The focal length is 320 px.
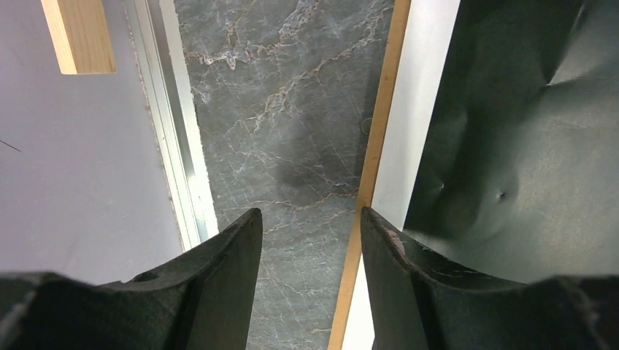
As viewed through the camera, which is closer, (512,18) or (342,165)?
(512,18)

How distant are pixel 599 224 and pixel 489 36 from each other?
0.09m

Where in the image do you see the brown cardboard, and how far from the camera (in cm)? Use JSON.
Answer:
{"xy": [374, 153], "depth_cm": 14.4}

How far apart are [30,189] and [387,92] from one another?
200 mm

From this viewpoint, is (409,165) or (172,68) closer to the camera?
(409,165)

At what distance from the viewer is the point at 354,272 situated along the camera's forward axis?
0.563 ft

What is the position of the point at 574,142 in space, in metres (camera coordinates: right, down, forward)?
(0.098, -0.013, 0.118)

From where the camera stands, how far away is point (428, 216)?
0.15 meters

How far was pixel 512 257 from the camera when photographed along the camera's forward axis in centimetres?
14.0

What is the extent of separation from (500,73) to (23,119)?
0.23 metres

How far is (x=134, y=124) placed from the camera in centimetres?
23.6

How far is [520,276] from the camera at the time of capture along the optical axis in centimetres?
14.2

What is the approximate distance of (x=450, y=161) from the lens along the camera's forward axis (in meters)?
0.14

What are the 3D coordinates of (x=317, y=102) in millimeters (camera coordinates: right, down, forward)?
(2, -34, 146)

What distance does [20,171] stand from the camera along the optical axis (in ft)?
0.56

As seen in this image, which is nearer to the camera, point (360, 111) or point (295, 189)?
point (360, 111)

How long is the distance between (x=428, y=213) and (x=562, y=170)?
0.05 m

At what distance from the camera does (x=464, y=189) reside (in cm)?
13.7
